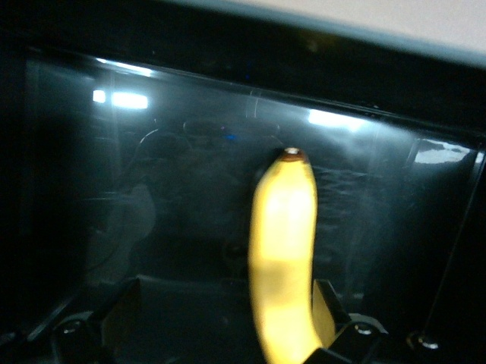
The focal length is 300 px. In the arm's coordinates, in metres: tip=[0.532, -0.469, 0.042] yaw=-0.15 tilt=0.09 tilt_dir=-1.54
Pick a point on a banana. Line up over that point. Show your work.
Banana: pixel (284, 249)
Where the gripper would land: (229, 263)
Offset right in the image: about 0.033 m
Offset up in the image: about 0.025 m
Image right, in the arm's axes = (cos(yaw), sin(yaw)) = (cos(-0.15), sin(-0.15)) = (0.989, -0.149)
Image up, in the arm's axes = (-sin(yaw), cos(yaw)) = (0.149, 0.989)
Move = offset right * image right + offset up * image up = 0.033 * (0.989, -0.149) + 0.025 * (0.149, 0.989) = (0.036, 0.020) m
New position = tip + move = (0.532, -0.469) + (0.036, 0.020) = (0.568, -0.449) m
Distance to move = sqrt(0.036^2 + 0.020^2) = 0.041 m
Lined up before moving (within 0.02 m)? 0.041 >= 0.02, so no
